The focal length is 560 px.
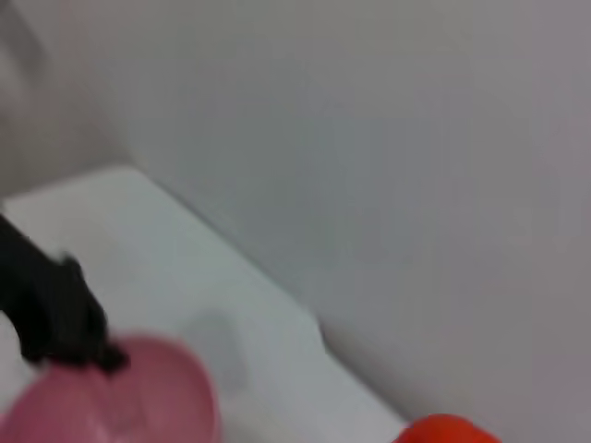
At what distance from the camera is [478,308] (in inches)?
16.84

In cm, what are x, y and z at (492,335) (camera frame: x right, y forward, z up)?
(14.5, 42.9, -8.6)

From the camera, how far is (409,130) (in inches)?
16.13

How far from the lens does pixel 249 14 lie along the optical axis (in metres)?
0.486

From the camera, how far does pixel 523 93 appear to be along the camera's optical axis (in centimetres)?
33.8

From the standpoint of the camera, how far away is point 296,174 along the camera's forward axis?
0.531m

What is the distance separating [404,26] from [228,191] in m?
0.314

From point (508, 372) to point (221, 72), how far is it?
373 millimetres

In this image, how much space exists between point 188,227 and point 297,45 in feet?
1.041

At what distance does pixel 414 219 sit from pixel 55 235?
0.440 m

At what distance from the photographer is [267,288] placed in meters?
0.623

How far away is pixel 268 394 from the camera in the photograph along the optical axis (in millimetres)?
508

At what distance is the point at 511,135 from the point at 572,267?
0.305 ft

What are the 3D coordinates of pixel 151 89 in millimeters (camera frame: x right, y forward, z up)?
(-175, 658, 157)

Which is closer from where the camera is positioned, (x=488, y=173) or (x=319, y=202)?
(x=488, y=173)

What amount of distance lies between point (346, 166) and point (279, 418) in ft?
0.740

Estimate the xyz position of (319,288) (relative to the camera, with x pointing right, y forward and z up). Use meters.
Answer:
(0.018, 0.573, -0.067)

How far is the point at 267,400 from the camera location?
502mm

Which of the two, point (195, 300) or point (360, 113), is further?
point (195, 300)

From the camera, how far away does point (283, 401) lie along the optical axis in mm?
501
